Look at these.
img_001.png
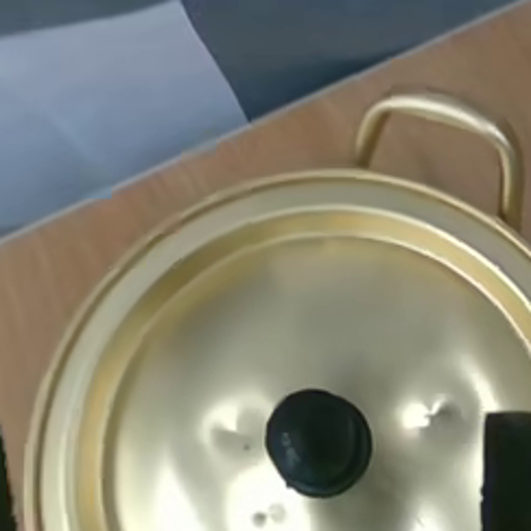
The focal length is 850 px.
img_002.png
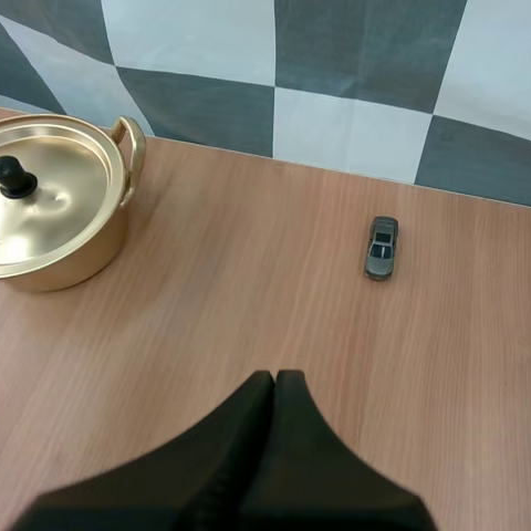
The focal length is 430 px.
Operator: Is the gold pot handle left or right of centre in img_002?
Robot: Left.
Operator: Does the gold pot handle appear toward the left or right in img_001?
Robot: Right.
